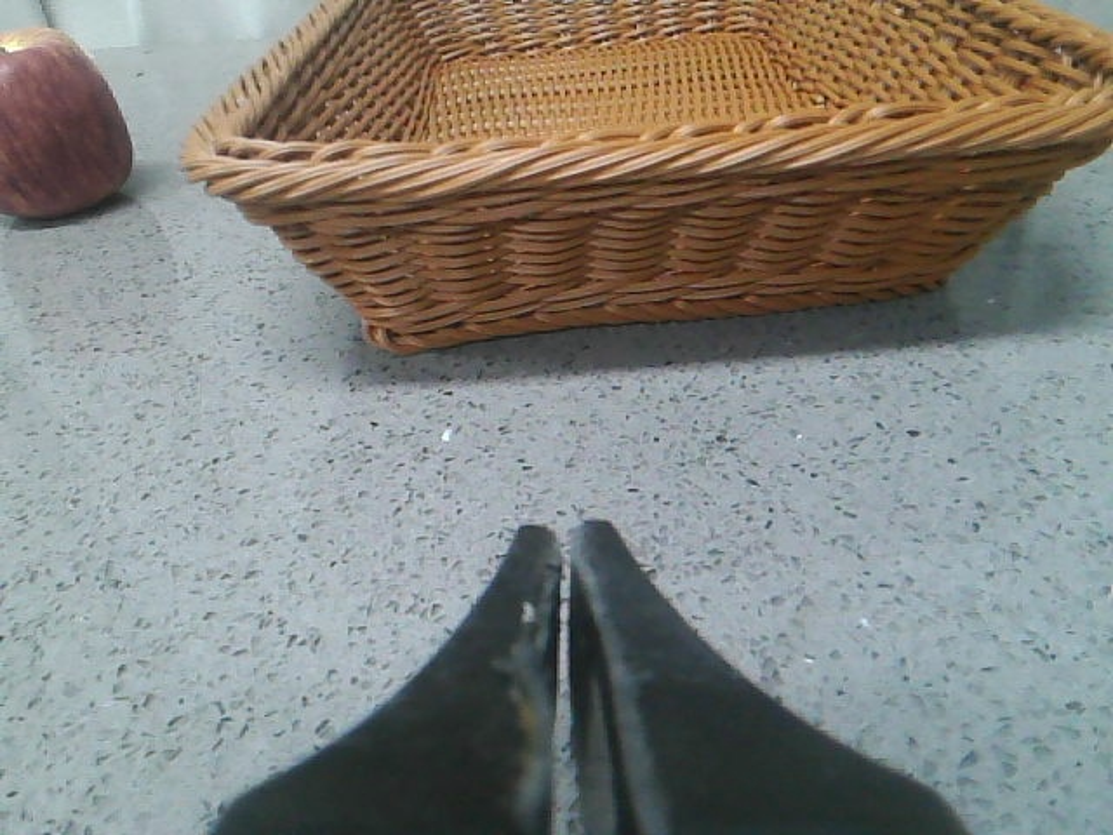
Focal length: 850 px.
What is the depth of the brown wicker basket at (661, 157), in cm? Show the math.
Actual size ≈ 20.7 cm
Edge pixels: (188, 176), (1061, 176)
Apparent size = 1061 - 188 = 873 px
Depth = focal length * actual size / apparent size = 850 * 20.7 / 873 = 20.2 cm
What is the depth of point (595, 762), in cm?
7.7
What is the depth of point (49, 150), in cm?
32.9
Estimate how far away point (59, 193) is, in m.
0.341
